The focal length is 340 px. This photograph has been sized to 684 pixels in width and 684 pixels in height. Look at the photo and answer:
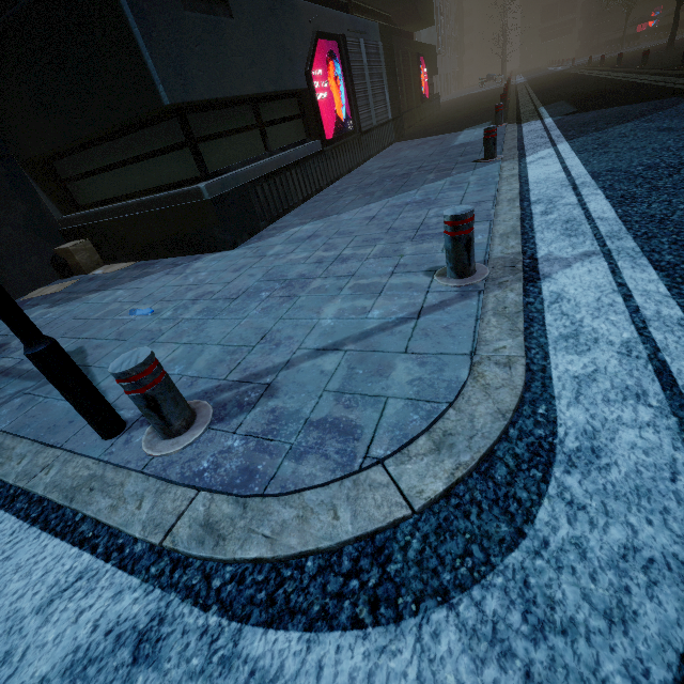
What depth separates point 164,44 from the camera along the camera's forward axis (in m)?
4.39

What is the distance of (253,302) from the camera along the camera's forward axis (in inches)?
140

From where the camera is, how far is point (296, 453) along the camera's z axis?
1785 millimetres

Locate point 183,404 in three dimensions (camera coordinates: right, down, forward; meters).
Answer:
(-0.97, 0.38, 2.09)

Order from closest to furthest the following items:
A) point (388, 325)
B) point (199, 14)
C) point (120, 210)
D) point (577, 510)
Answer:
point (577, 510)
point (388, 325)
point (199, 14)
point (120, 210)

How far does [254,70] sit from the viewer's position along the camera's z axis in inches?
234

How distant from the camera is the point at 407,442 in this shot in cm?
169

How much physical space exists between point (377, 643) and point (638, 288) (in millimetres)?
2636

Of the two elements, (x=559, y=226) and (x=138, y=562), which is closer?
(x=138, y=562)

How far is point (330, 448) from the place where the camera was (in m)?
1.76

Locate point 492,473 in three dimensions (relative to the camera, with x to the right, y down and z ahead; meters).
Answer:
(0.67, 0.59, 1.53)

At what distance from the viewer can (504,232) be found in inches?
142

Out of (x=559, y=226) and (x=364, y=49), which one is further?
(x=364, y=49)

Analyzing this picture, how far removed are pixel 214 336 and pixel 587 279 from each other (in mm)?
3090

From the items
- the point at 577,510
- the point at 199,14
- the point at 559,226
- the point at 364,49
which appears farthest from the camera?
the point at 364,49

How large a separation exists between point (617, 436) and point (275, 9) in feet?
28.3

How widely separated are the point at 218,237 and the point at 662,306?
5375mm

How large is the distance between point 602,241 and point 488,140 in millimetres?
4418

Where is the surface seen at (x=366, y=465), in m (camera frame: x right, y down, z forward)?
(0.11, 0.59, 1.63)

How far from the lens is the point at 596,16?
147 feet

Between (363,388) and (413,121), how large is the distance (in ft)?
63.3

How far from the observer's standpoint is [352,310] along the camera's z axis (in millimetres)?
2920
